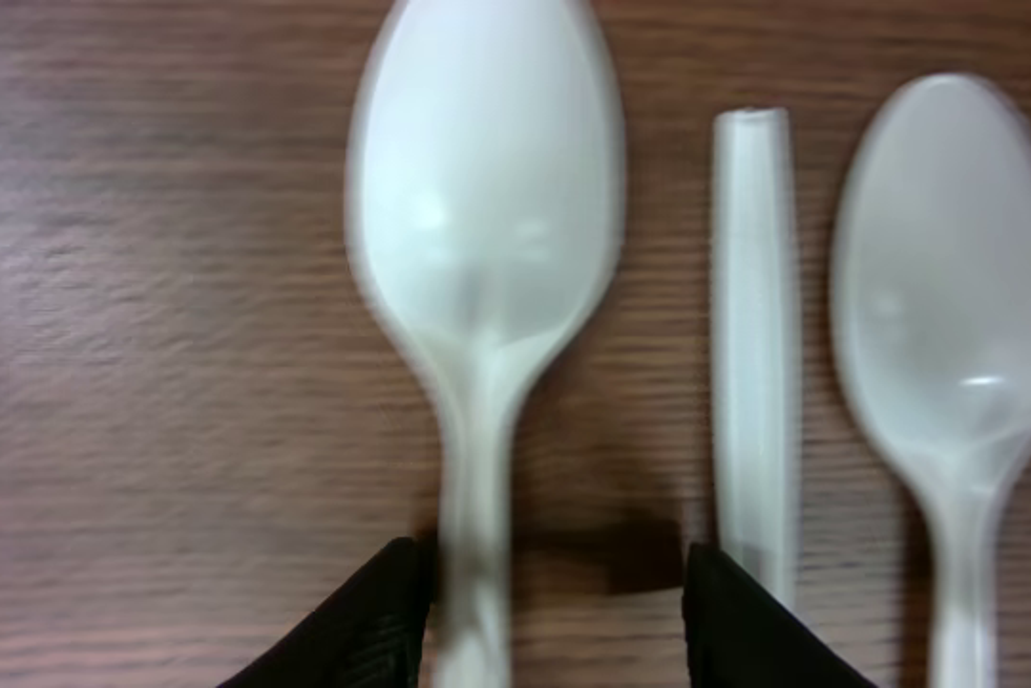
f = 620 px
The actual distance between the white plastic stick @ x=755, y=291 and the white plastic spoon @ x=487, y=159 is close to 2 in.
